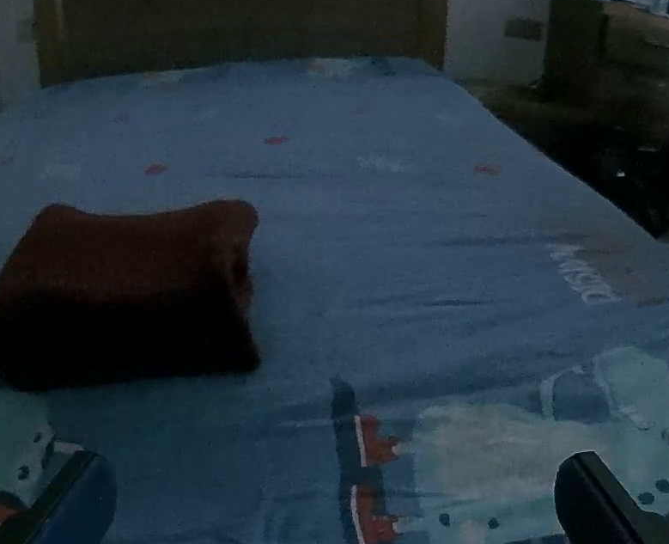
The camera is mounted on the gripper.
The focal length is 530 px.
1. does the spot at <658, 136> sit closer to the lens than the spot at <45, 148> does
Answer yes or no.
No
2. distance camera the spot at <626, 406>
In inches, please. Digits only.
16.6
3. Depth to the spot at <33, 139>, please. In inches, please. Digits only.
44.8
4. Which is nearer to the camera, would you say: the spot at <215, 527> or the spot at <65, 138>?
spot at <215, 527>
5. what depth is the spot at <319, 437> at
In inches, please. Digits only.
15.6
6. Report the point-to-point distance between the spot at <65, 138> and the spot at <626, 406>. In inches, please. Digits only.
48.0
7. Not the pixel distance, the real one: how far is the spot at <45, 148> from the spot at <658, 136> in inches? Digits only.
85.5
